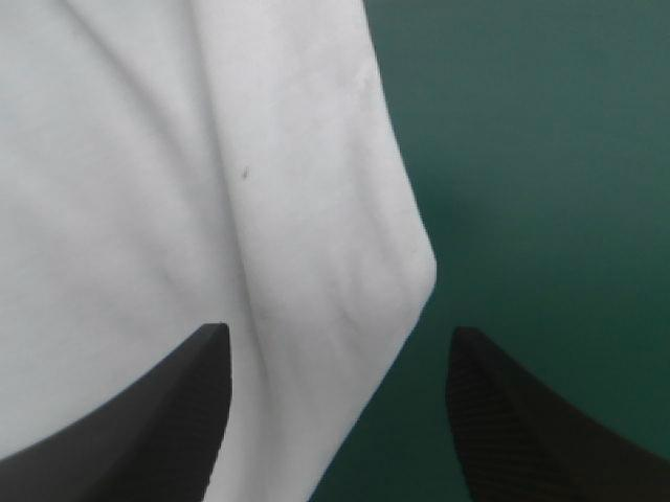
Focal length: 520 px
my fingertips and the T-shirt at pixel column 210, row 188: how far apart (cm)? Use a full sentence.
Distance from the claw tips to the T-shirt at pixel column 210, row 188 is estimated at 6.6 centimeters.

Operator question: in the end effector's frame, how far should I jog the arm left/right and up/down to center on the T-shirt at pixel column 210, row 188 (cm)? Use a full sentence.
The in-plane displacement from the gripper axis to the T-shirt at pixel column 210, row 188 amounts to 3.8 centimeters to the left and 2.9 centimeters up.

